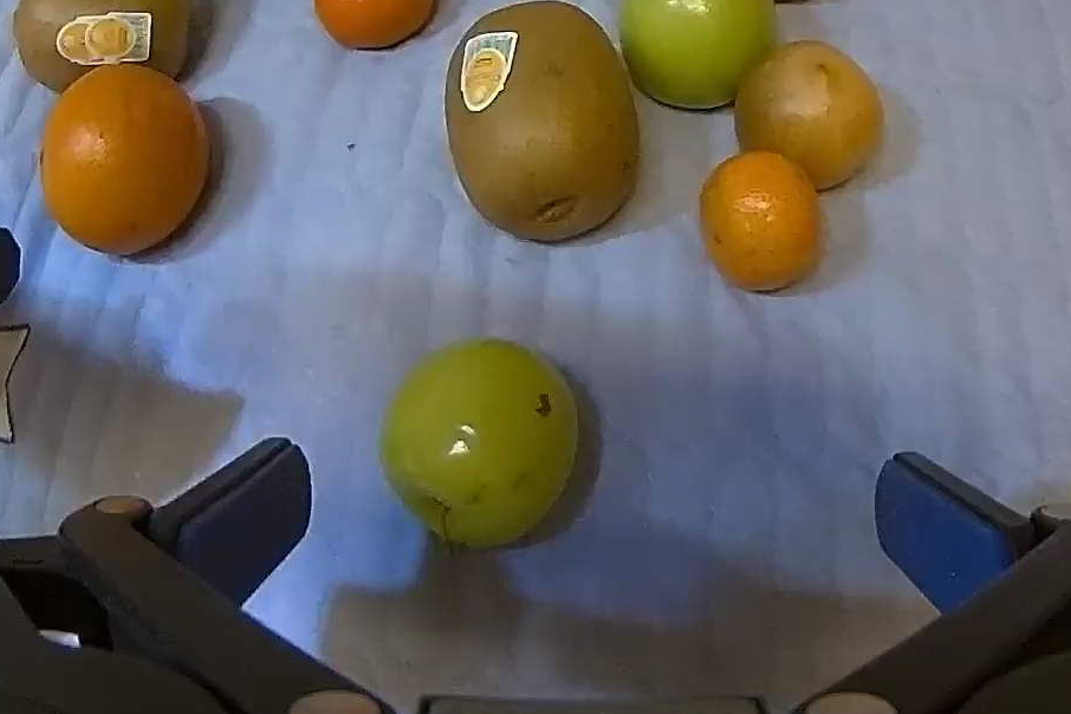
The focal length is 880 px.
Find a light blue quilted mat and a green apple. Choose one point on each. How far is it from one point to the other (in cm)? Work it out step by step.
Light blue quilted mat: at (1008, 233), depth ≈ 25.2 cm
Green apple: at (479, 442), depth ≈ 18.8 cm
Difference across the image ≈ 15.9 cm
Depth difference = 25.2 − 18.8 = 6.4 cm
Total distance = √(difference across the image² + depth difference²) = √(15.9² + 6.4²) = 17.1 cm
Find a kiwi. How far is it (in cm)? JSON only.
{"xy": [103, 21], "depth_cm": 25.2}
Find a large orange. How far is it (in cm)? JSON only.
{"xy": [124, 158], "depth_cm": 22.7}
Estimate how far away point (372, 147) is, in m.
0.267
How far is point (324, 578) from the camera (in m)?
0.205
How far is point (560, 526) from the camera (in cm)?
21.2
